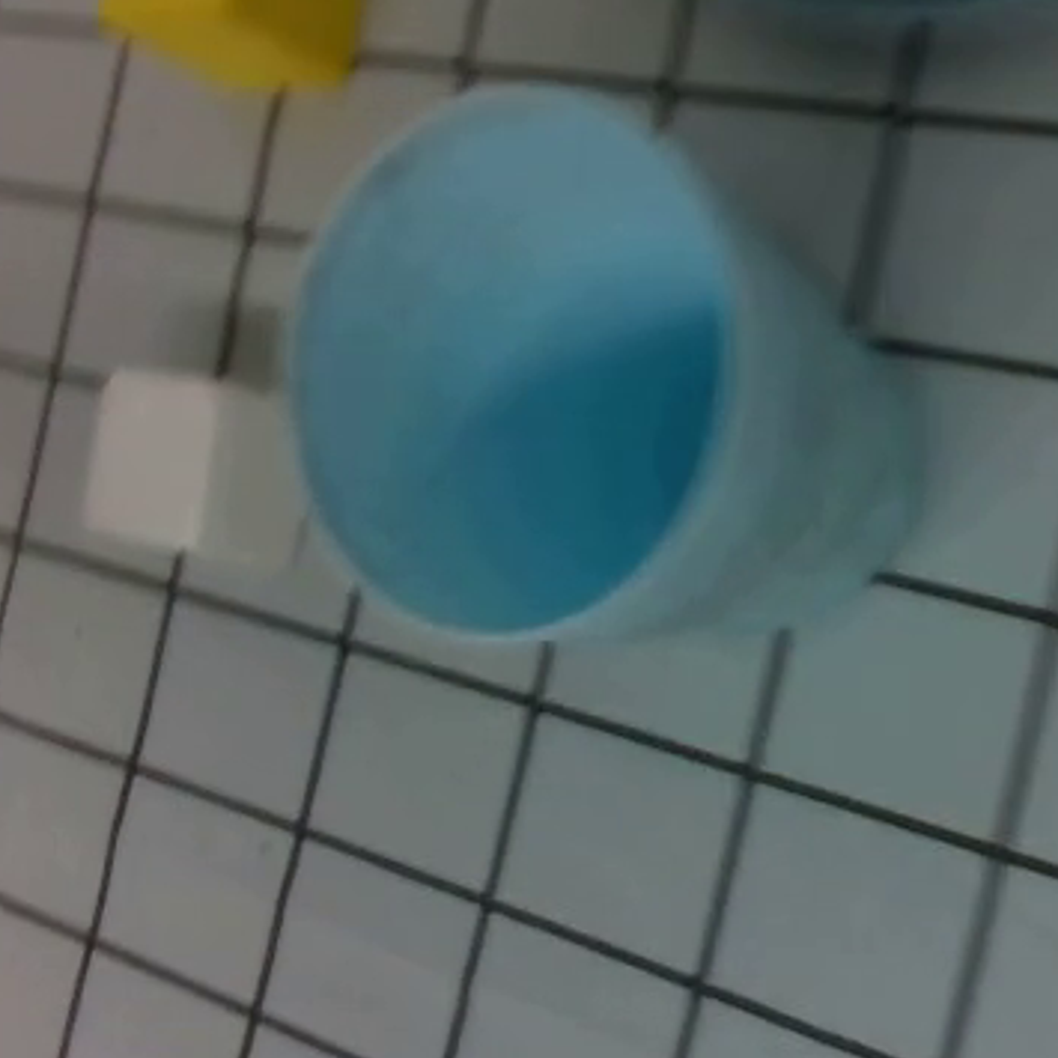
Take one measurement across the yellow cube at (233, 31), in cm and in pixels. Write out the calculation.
Physical span: about 4.7 cm
Edges: (120, 31), (356, 31)
Span in pixels = 356 - 120 = 236 px
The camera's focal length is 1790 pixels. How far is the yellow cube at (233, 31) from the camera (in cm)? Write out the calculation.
Distance = focal length * physical span / span in pixels = 1790 * 4.7 / 236 = 35.6 cm
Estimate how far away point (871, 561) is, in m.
0.313
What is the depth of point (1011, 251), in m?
0.323
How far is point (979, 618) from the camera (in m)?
0.318
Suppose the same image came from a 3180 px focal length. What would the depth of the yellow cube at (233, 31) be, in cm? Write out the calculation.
Distance = focal length * physical span / span in pixels = 3180 * 4.7 / 236 = 63.3 cm
